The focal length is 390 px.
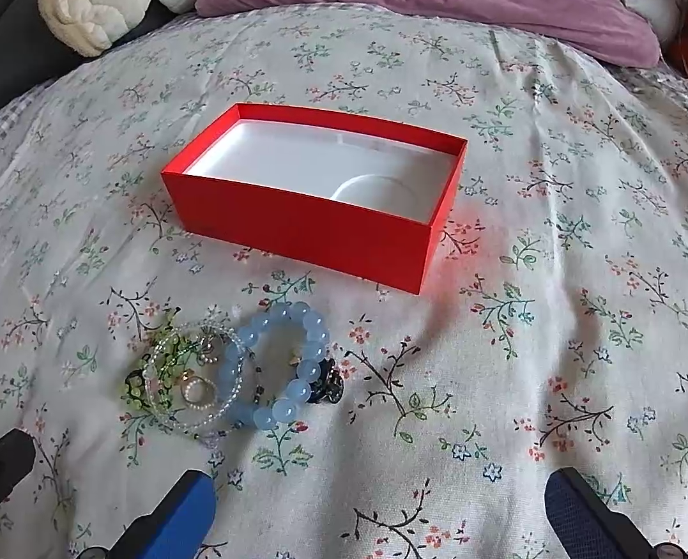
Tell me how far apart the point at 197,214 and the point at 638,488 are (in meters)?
0.312

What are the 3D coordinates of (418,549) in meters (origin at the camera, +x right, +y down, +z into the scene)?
(0.031, 0.115, 0.138)

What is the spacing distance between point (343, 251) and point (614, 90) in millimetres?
447

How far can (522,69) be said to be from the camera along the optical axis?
1.207 ft

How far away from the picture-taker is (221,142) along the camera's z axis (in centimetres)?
27.4

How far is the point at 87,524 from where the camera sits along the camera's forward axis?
0.147m

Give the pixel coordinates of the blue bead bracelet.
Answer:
(285, 361)

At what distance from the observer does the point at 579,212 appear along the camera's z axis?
26.8 centimetres

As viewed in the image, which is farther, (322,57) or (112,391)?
(322,57)

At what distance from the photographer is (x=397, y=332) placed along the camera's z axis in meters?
0.212

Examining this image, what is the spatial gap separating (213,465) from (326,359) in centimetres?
8.0

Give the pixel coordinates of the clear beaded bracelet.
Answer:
(199, 381)

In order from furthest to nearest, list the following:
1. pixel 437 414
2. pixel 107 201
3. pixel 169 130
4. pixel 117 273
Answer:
pixel 169 130, pixel 107 201, pixel 117 273, pixel 437 414

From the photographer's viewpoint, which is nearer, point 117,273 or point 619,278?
point 619,278

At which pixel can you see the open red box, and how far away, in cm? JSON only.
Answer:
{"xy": [317, 218], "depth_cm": 21.3}

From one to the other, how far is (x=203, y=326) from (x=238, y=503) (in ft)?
0.348

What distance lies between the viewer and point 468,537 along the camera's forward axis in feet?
0.460

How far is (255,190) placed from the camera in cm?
21.5

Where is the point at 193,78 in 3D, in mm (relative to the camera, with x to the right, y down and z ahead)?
(-181, -247, 404)

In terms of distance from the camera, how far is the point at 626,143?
31.6 centimetres
